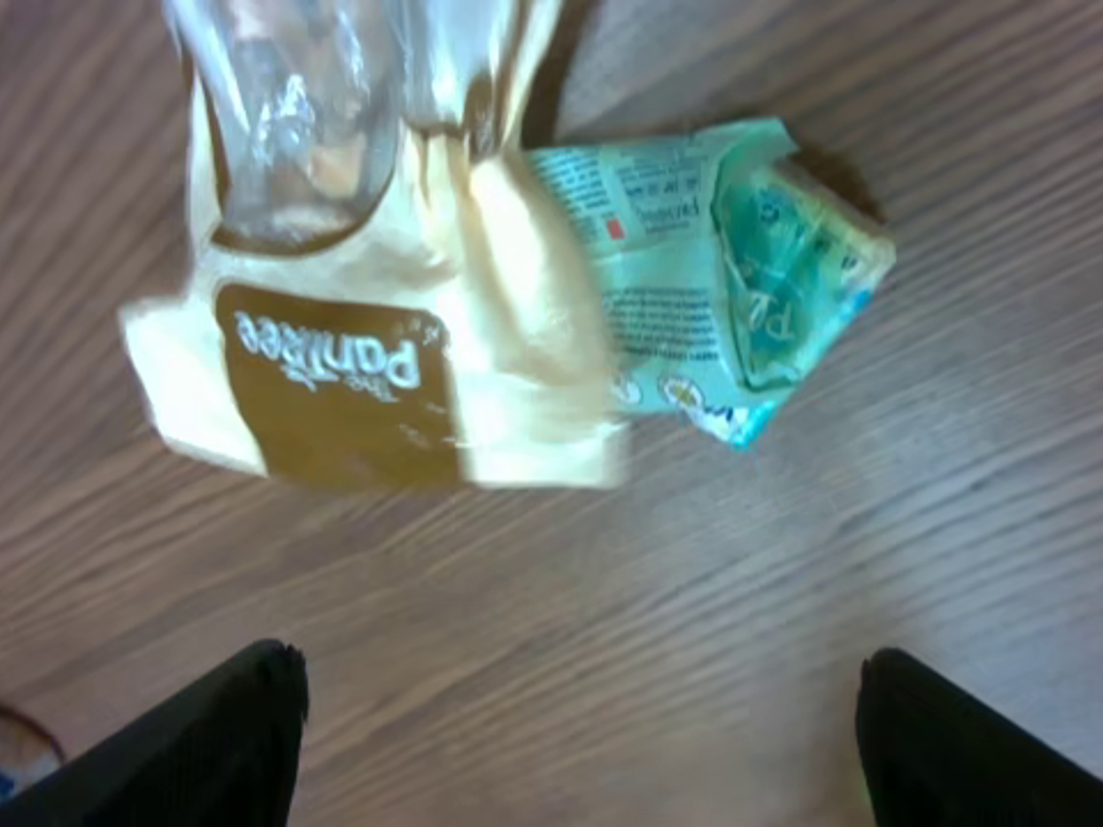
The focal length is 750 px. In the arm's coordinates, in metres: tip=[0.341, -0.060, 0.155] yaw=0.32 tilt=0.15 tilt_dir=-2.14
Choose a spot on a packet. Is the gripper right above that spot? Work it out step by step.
Packet: at (743, 263)
Where the gripper would land: (651, 307)
Error right in the image ≈ 0.023 m
Error up in the image ≈ 0.013 m
Image right, in the arm's axes = (cos(yaw), sin(yaw)) = (cos(0.32), sin(0.32)) = (0.949, 0.315)
Image up, in the arm's axes = (-sin(yaw), cos(yaw)) = (-0.315, 0.949)
Move = error right * image right + error up * image up = 0.023 * (0.949, 0.315) + 0.013 * (-0.315, 0.949) = (0.018, 0.020) m
New position = tip + move = (0.341, -0.060) + (0.018, 0.020) = (0.359, -0.040) m
Distance to move = sqrt(0.018^2 + 0.020^2) = 0.027 m
Lined up (within 0.02 m)? 0.027 >= 0.02, so no
